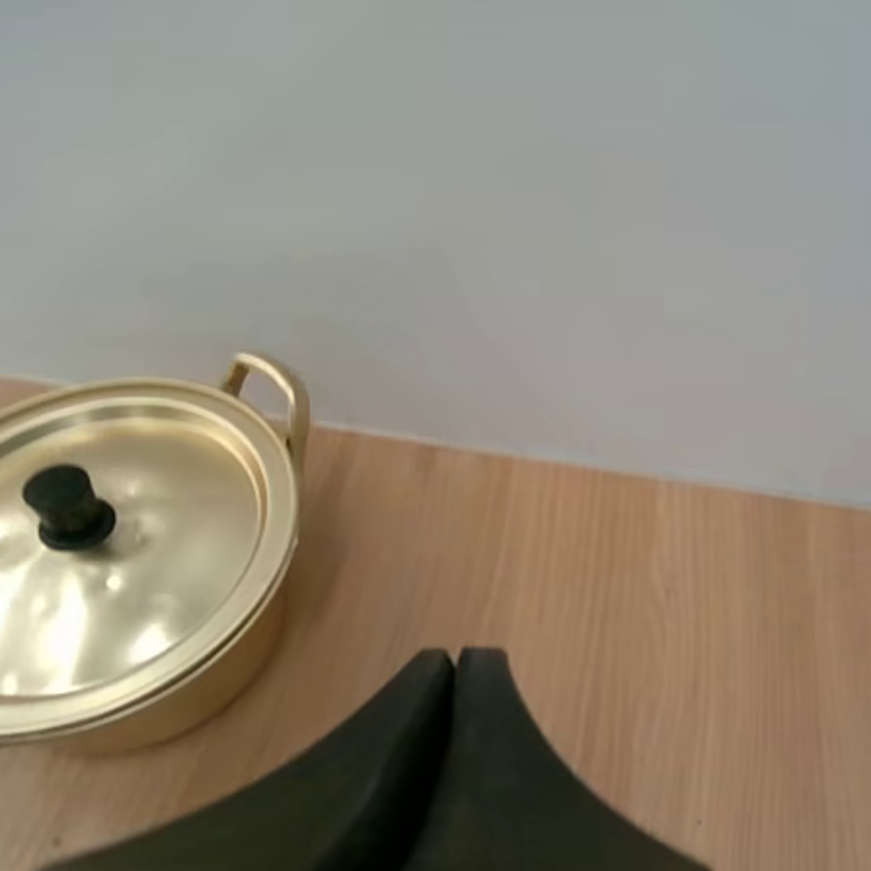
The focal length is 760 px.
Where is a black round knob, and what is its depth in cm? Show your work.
Pixel: (78, 521)
Endpoints: (49, 469), (89, 549)
Size in the image = √((89 - 49)² + (549 - 469)²) = 89 px
Actual size ≈ 3.4 cm
Distance = focal length · actual size / size in the image = 760 · 3.4 / 89 = 29.0 cm
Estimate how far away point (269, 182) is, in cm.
32.3
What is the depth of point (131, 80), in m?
0.295
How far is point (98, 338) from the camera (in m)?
0.418
